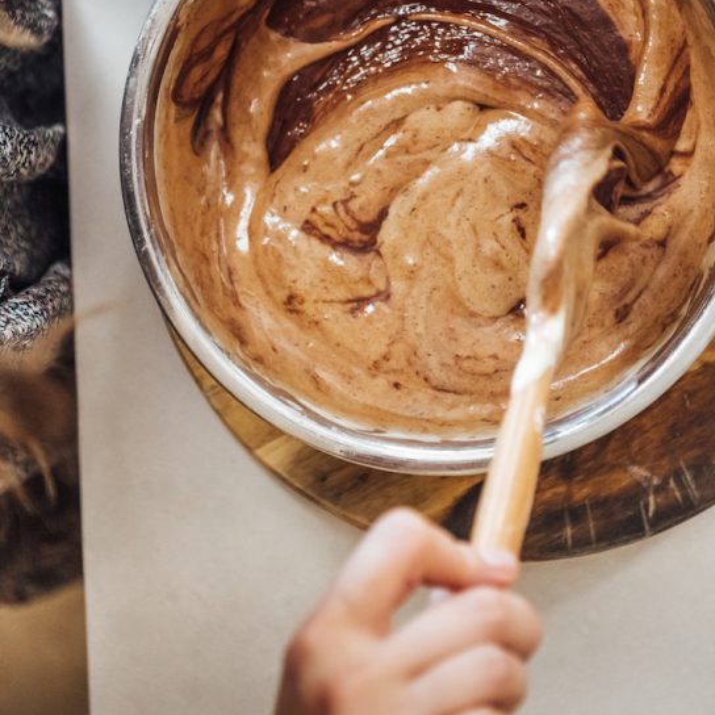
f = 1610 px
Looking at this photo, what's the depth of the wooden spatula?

Roughly 56.3 centimeters

